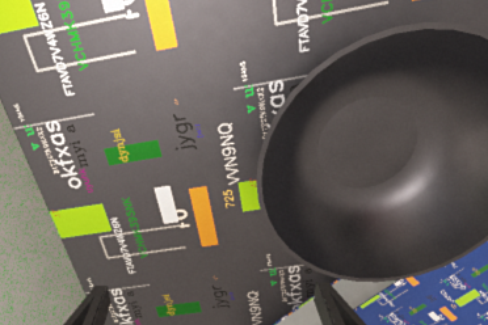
Hey, is the bowl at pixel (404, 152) within 14 cm of your fingertips right now? Reply YES or NO.
NO
Should the end effector go left or right so it's aligned with pixel (379, 45)?
right
Tell me how to nudge the arm so it's aiming right at pixel (357, 130). (in centimetres) Positive means left and up.
(-9.8, +2.5)
How much more must the gripper move forward for its fingers to be level with pixel (357, 130), in centimetres?
12.4
From this vantage point, how far off is pixel (379, 45), in centimetres?
19.1
